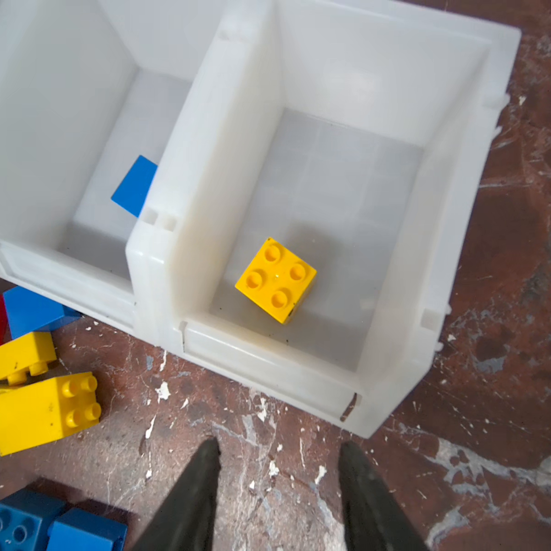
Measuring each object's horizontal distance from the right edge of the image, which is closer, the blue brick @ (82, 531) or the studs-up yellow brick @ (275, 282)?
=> The studs-up yellow brick.
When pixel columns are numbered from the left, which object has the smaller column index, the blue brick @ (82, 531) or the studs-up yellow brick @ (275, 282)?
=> The blue brick.
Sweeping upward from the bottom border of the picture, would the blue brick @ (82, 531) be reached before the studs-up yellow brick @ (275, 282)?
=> Yes.
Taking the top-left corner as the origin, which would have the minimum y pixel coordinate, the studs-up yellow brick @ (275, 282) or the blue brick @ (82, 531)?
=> The studs-up yellow brick.
